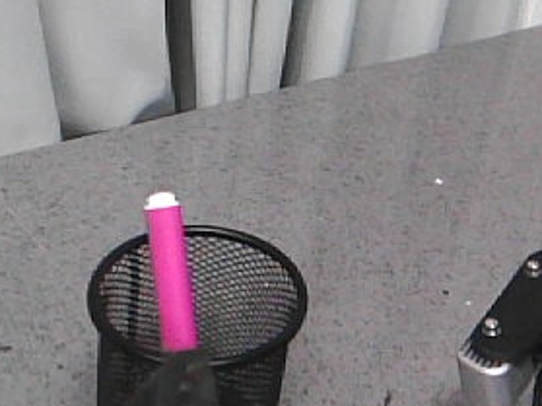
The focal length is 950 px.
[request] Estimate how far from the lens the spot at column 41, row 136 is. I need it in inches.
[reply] 25.6 in.
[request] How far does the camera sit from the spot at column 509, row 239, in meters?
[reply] 0.634 m.
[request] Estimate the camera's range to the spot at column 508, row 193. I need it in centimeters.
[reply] 68.0 cm.
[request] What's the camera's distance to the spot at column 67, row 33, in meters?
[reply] 0.662 m.
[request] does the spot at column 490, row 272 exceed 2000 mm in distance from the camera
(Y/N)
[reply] N.
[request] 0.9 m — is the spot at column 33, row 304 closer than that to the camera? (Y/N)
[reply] Y.
